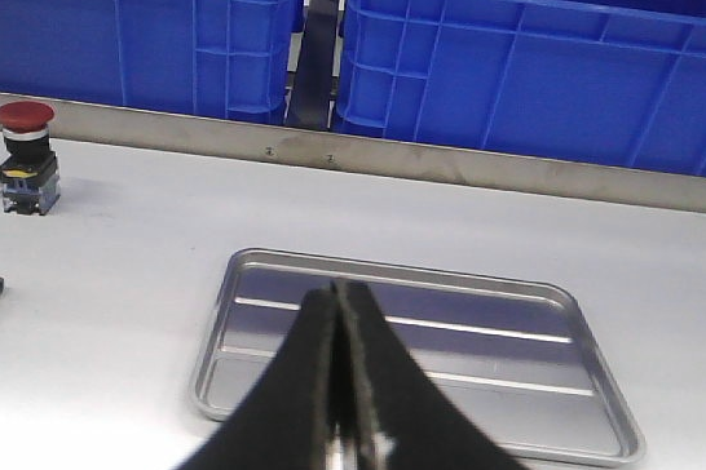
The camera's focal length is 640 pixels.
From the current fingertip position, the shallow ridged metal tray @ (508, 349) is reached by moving 11 cm to the right, 18 cm down and 23 cm forward.
